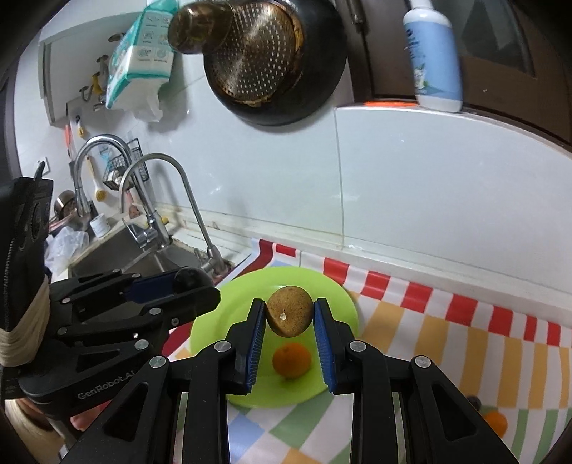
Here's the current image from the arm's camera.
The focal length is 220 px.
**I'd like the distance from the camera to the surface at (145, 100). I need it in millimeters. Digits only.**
303

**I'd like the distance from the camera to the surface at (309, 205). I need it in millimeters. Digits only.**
327

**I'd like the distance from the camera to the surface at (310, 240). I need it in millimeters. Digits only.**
355

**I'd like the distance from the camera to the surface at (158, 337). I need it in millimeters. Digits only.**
87

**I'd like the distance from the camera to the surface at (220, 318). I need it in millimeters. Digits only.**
287

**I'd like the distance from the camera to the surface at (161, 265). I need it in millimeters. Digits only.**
487

